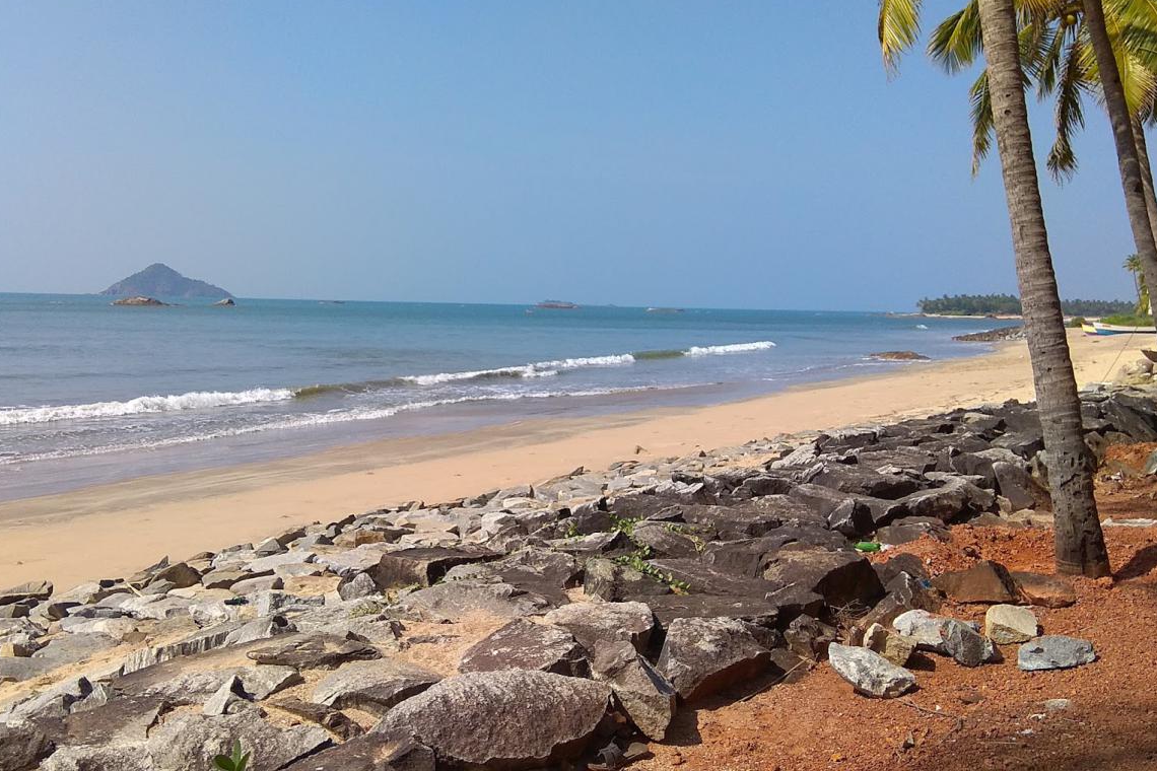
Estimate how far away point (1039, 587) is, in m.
5.111
